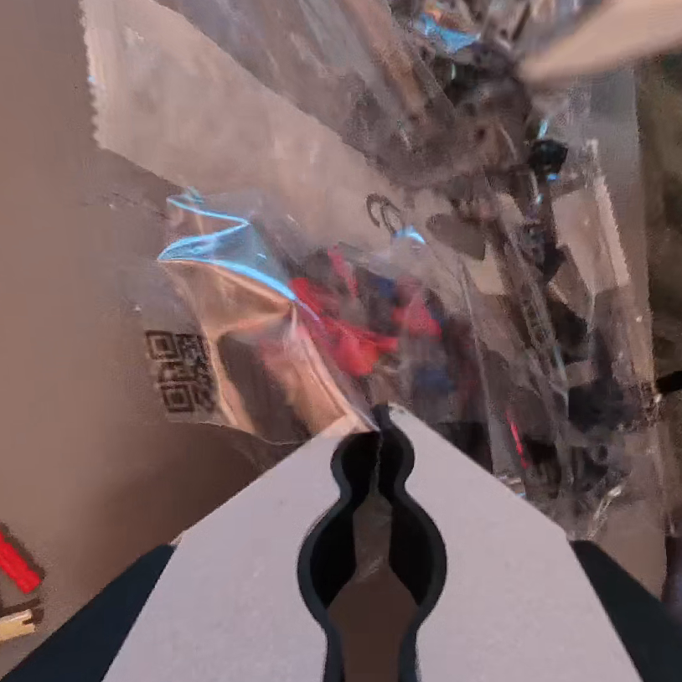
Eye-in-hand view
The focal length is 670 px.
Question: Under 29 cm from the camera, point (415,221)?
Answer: Yes.

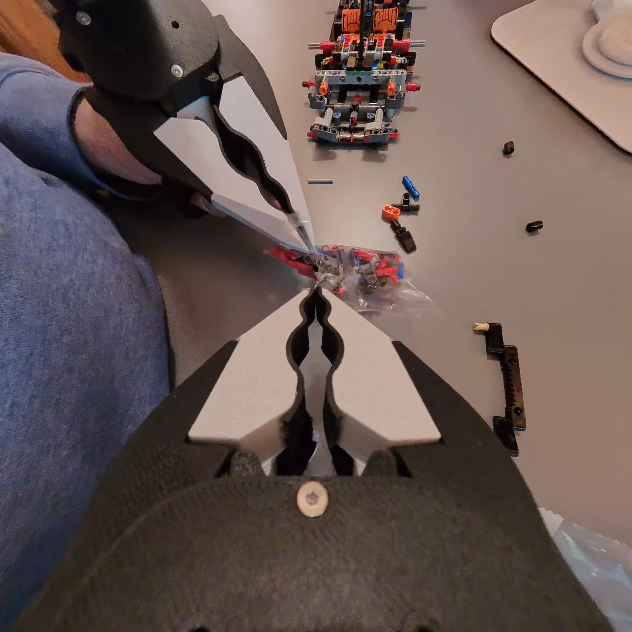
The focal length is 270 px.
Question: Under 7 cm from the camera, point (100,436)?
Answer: No.

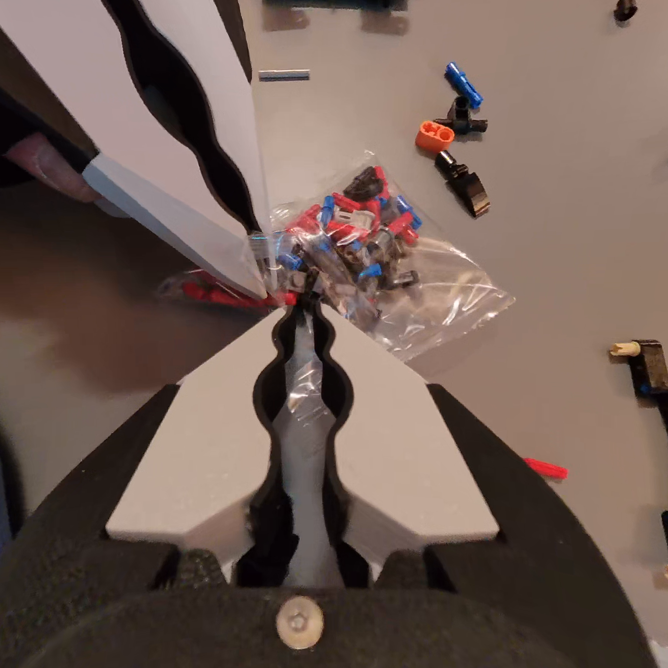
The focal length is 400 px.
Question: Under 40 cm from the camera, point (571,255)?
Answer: Yes.

